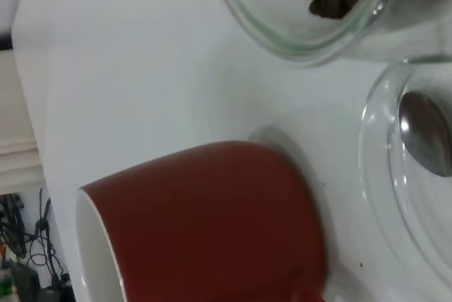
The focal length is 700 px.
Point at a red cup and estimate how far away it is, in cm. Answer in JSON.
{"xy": [202, 249], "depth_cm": 26.5}
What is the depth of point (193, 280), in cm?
26.1
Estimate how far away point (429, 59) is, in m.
0.22
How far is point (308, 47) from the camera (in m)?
0.13
